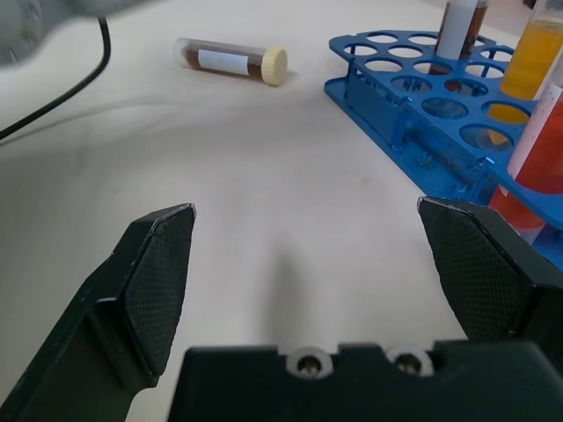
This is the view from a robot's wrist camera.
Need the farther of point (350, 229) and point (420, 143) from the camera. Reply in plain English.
Point (420, 143).
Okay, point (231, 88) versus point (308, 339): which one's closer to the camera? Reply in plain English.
point (308, 339)
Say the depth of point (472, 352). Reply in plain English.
Point (472, 352) sits about 0.049 meters away.
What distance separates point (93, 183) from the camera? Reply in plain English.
The depth is 0.220 meters.
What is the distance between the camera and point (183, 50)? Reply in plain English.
The depth is 0.332 meters.
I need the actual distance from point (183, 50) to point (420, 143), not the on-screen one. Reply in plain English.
They're about 0.237 meters apart.
